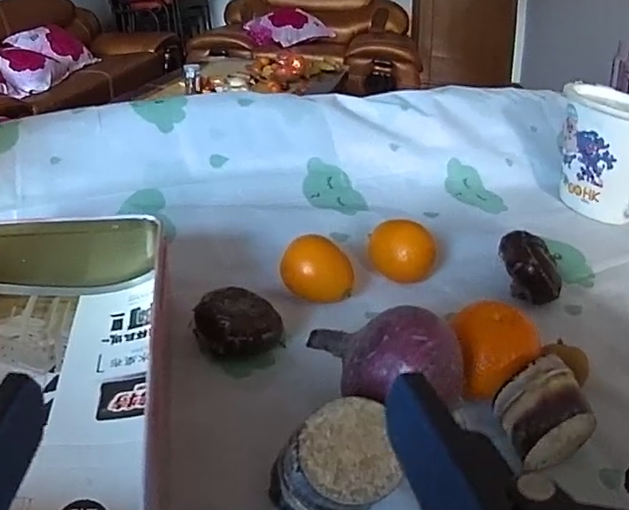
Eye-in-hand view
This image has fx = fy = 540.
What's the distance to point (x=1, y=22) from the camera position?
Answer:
2457 mm
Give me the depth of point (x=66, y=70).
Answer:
2505 mm
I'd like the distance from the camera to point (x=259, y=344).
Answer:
235 mm
